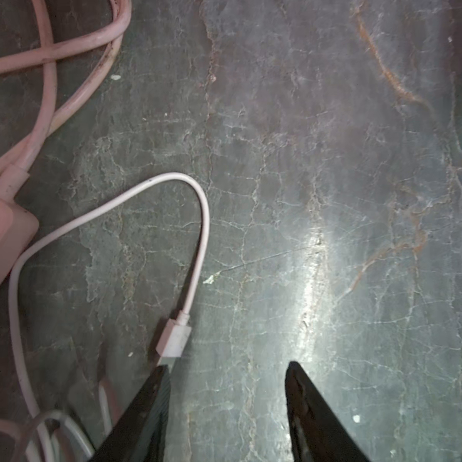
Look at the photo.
**The USB plug at (174, 338) — left of the gripper or not?**
Yes.

**How far does the TCP still need to travel forward to reach the level of the USB plug at (174, 338)? Reply in plain English.**
5.0 centimeters in the pointing direction.

